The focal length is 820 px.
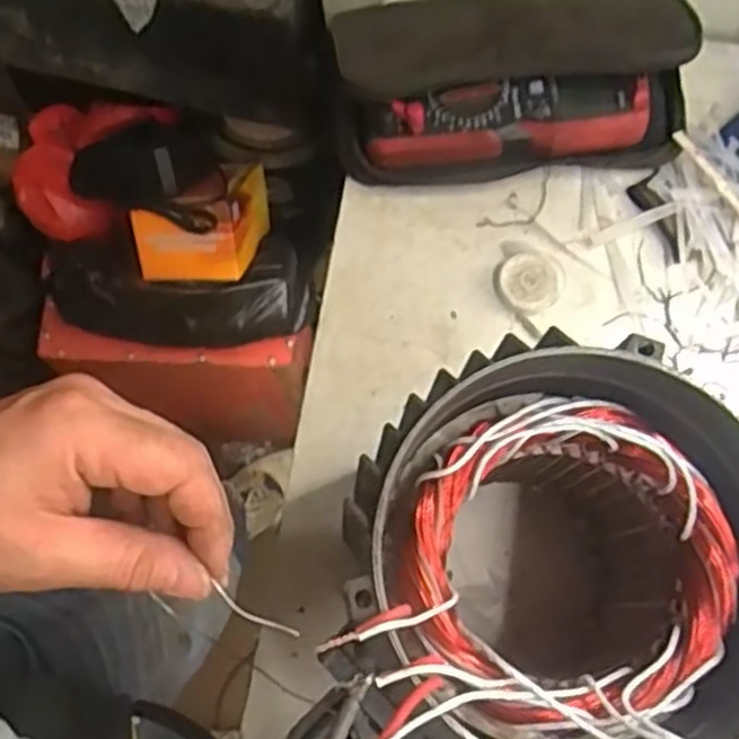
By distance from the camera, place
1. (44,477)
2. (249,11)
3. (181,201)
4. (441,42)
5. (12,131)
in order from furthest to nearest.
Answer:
(12,131) → (181,201) → (249,11) → (441,42) → (44,477)

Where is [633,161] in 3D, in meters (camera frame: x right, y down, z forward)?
(0.180, -0.141, 0.570)

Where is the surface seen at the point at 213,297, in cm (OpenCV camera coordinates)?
(-15.4, -7.1, 80.7)

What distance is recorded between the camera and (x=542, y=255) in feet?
1.822

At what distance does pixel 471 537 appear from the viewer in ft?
1.656

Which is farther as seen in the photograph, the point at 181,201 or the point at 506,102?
the point at 181,201

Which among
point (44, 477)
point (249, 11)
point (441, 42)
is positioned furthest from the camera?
point (249, 11)

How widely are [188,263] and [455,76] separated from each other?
0.377 metres

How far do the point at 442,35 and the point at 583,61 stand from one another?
92mm

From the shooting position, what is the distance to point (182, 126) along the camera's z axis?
2.724ft

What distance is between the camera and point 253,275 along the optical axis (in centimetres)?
83.8

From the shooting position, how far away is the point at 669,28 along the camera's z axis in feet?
1.749

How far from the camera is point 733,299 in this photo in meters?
0.552

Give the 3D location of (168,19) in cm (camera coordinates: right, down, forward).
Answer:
(-16.1, -28.0, 65.9)

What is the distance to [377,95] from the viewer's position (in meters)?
0.525

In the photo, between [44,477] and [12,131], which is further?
[12,131]

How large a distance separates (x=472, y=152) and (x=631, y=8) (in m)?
0.137

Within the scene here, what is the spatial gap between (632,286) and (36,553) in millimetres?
428

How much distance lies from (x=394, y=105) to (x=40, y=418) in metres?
0.347

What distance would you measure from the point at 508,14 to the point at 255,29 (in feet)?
0.708

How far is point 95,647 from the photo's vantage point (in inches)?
21.05

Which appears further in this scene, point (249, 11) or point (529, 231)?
point (249, 11)

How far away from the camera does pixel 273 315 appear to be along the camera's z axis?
0.859 meters
